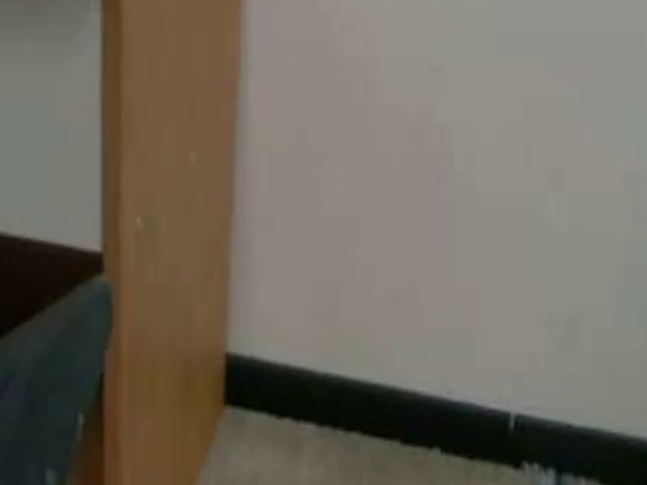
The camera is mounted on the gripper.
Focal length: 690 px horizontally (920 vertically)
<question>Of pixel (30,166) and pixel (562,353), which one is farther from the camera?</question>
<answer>Pixel (562,353)</answer>
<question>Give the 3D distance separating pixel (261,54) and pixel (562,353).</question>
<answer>45.0 cm</answer>
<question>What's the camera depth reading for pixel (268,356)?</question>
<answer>89.0 cm</answer>
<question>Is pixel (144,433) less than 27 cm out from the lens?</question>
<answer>No</answer>
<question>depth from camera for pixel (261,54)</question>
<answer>77.0 cm</answer>
